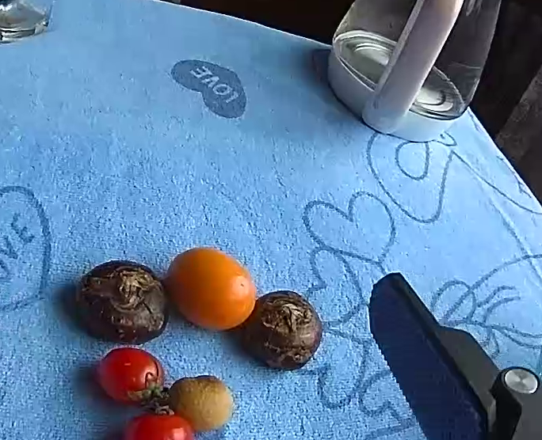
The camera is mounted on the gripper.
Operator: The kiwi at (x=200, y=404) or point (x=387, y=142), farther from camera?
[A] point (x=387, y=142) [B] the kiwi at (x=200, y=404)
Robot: [A]
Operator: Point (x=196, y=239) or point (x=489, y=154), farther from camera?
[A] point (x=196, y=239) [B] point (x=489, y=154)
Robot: [B]
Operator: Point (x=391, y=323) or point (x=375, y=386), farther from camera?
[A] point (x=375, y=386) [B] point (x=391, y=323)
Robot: [A]
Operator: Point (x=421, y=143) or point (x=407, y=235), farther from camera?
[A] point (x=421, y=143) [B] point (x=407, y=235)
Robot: [A]
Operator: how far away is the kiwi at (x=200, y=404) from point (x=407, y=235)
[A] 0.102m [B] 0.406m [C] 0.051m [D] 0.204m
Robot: [D]
